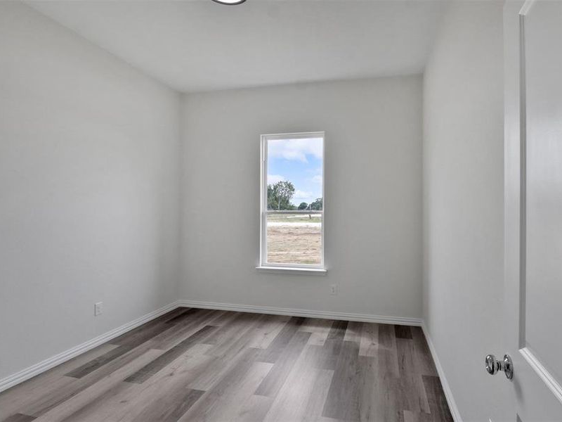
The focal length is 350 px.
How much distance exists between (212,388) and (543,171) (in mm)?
2449

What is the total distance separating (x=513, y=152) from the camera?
826 millimetres

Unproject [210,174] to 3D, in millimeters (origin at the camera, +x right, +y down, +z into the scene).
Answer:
(-892, -458, 4415)

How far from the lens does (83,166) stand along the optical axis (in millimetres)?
3108

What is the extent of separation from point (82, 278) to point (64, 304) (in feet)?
0.85

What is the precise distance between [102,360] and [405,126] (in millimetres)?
3702

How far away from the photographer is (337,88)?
397 cm

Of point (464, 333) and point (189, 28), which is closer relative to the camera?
point (464, 333)

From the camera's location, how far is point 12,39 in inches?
99.4

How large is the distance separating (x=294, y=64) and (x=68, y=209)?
2499mm

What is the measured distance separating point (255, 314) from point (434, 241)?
2298 millimetres

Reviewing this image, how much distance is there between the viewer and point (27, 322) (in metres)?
2.63

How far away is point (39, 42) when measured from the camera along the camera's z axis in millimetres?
2723

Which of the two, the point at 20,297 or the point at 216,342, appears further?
the point at 216,342

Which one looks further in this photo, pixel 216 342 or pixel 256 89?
pixel 256 89

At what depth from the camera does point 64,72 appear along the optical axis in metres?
2.93

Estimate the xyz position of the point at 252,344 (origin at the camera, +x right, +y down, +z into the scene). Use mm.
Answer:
(-265, 1256, 3259)

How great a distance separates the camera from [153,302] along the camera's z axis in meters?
4.07

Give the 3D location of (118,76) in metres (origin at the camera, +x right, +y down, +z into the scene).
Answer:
(-1.62, -1.34, 3.50)

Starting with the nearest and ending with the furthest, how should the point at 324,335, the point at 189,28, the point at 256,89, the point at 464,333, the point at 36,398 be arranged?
the point at 464,333 < the point at 36,398 < the point at 189,28 < the point at 324,335 < the point at 256,89

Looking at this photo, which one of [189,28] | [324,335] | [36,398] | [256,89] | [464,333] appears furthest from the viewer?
[256,89]

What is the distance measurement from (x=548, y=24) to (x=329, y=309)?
3687mm

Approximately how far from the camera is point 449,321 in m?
2.24
